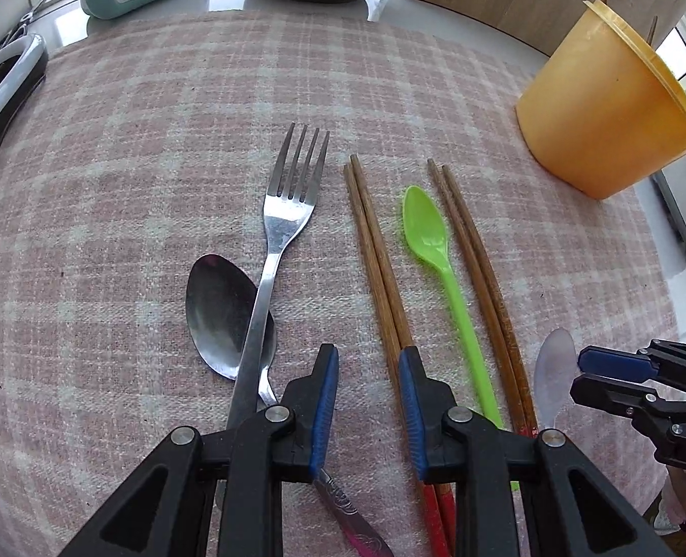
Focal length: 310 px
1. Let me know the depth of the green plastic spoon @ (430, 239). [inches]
Roughly 5.9 in
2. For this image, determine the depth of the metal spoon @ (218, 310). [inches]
Roughly 4.5 in
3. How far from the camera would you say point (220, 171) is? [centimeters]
Roughly 14.3 cm
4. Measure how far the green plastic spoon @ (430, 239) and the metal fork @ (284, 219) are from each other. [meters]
Roughly 0.072 m
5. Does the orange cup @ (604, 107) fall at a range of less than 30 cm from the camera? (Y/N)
Y
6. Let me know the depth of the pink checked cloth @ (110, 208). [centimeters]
Roughly 12.4 cm
